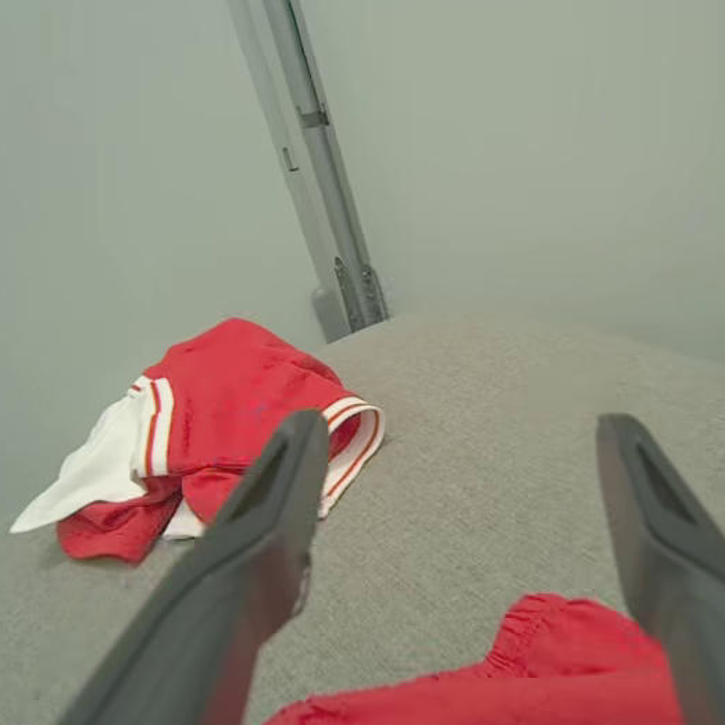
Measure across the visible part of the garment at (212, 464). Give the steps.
Real span ≈ 15.7 cm
Edges: (134, 561), (303, 353)
Span in pixels = √((303 - 134)² + (561 - 353)²) = 268 px
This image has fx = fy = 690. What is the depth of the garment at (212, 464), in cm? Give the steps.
Distance = focal length × real span / span in pixels = 690 × 15.7 / 268 = 40.4 cm
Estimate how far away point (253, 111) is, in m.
0.97
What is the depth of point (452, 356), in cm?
52.0
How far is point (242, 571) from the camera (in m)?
0.08
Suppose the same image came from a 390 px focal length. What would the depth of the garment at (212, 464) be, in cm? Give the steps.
Distance = focal length × real span / span in pixels = 390 × 15.7 / 268 = 22.8 cm
